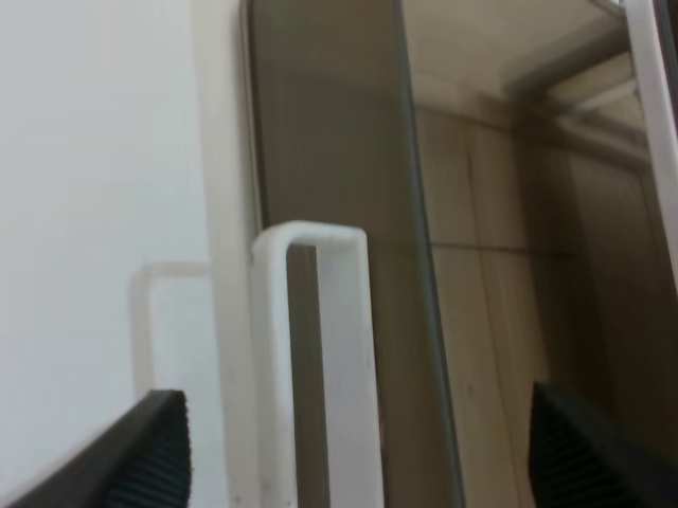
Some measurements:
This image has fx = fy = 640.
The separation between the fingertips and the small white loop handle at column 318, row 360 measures 0.147 meters.
